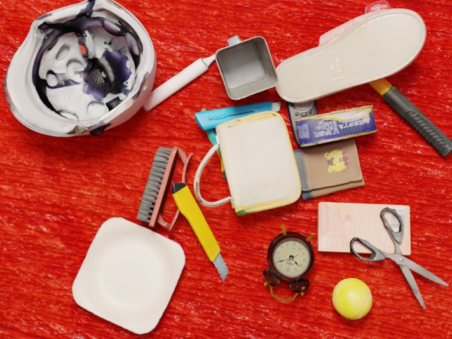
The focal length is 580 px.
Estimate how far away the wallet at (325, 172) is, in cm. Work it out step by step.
Edge pixels: (299, 175), (359, 162)
Real span across the view ≈ 10.8 cm
Span in pixels = √((359 - 299)² + (175 - 162)²) = 61 px
Distance = focal length × real span / span in pixels = 580 × 10.8 / 61 = 102.7 cm
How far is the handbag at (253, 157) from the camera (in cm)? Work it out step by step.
Edge pixels: (193, 181), (300, 180)
Real span across the view ≈ 18.4 cm
Span in pixels = √((300 - 193)² + (181 - 180)²) = 107 px
Distance = focal length × real span / span in pixels = 580 × 18.4 / 107 = 99.7 cm
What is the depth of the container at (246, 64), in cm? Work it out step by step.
Edge pixels: (234, 36), (253, 94)
Real span across the view ≈ 10.7 cm
Span in pixels = √((253 - 234)² + (94 - 36)²) = 61 px
Distance = focal length × real span / span in pixels = 580 × 10.7 / 61 = 101.7 cm
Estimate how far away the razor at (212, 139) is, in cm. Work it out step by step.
Edge pixels: (214, 110), (224, 178)
Real span across the view ≈ 12.3 cm
Span in pixels = √((224 - 214)² + (178 - 110)²) = 69 px
Distance = focal length × real span / span in pixels = 580 × 12.3 / 69 = 103.4 cm
